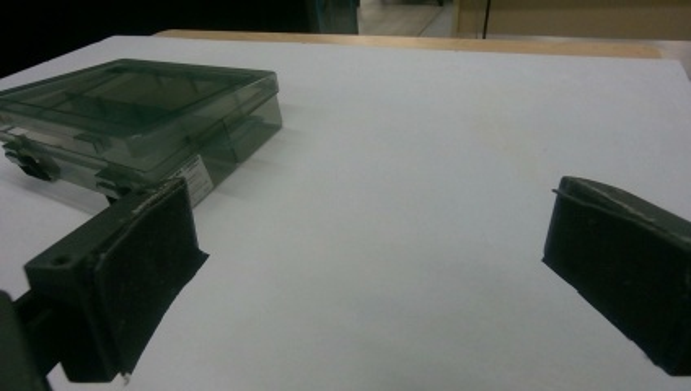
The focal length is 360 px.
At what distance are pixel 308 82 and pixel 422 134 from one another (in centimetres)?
16.2

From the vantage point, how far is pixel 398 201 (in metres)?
0.22

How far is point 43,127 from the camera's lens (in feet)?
0.77

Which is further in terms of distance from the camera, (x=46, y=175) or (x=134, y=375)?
(x=46, y=175)

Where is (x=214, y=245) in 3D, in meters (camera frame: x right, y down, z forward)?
(-0.078, 0.030, 0.213)

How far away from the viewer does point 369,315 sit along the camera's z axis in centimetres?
16.6

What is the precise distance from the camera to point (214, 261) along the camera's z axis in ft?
0.67

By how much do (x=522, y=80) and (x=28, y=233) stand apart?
1.344 feet

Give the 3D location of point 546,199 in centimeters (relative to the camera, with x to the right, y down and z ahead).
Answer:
(11.9, 0.3, 20.8)

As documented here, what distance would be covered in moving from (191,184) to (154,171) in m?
0.03

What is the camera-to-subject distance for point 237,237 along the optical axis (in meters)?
0.22

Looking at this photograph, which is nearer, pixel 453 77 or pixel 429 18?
pixel 453 77

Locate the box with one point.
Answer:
(139,123)

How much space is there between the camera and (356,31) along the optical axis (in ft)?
7.36

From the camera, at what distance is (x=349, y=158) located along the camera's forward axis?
26.5 cm

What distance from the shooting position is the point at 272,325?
16.8cm

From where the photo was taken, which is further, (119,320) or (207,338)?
(207,338)

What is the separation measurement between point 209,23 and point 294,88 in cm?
107.4
